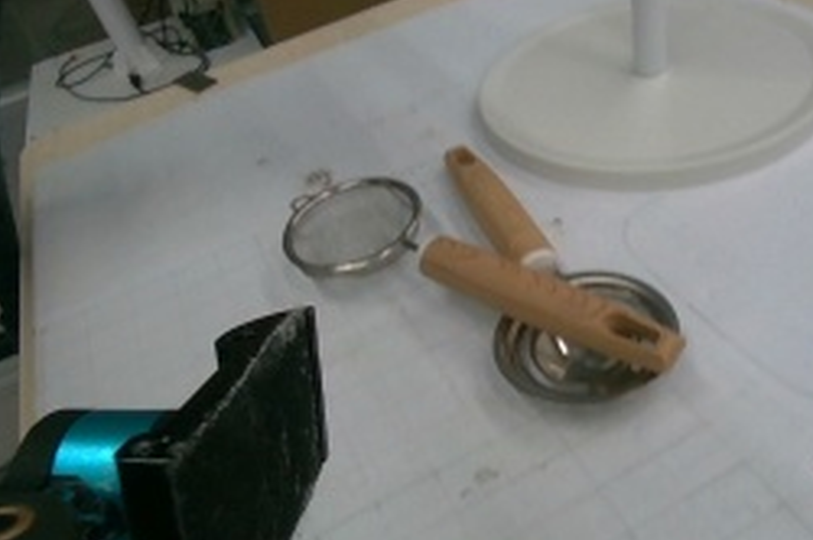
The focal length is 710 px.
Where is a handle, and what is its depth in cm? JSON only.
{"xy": [541, 297], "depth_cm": 27.6}
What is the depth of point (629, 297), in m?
0.292
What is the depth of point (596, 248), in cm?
33.4
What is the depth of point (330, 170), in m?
0.426
